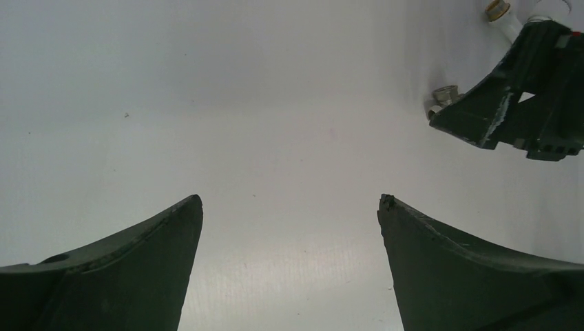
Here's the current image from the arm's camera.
Q1. distance the spot at pixel (516,125) and the spot at pixel (182,129)
Measure in inches. A rough figure will do. Spell it out.
A1. Twelve inches.

Q2. distance from camera to the spot at pixel (144,53) in inches? A rough figure will do. Spell it out.
A2. Ten inches.

Q3. What's nearer the camera in this picture, the spot at pixel (182,129) or the spot at pixel (320,256)?
A3. The spot at pixel (182,129).

Q4. How far is the spot at pixel (293,48) from where the picture was taken in inches? A rough figure will do. Spell it out.
A4. Twelve inches.

Q5. Would you say the spot at pixel (284,35) lies more than 4.7 inches from where the camera is?
A5. Yes.

Q6. How far off is the spot at pixel (76,99) from whoever took this picture in inches? A rough figure will do. Spell it out.
A6. Ten inches.

Q7. Straight-line distance, the spot at pixel (284,35) to the spot at pixel (144,53) in inches? A rough figure will do. Spell it out.
A7. Five inches.

Q8. What's the distance to the spot at pixel (516,125) from the camera position in inches? A rough figure will do. Spell it out.
A8. Ten inches.

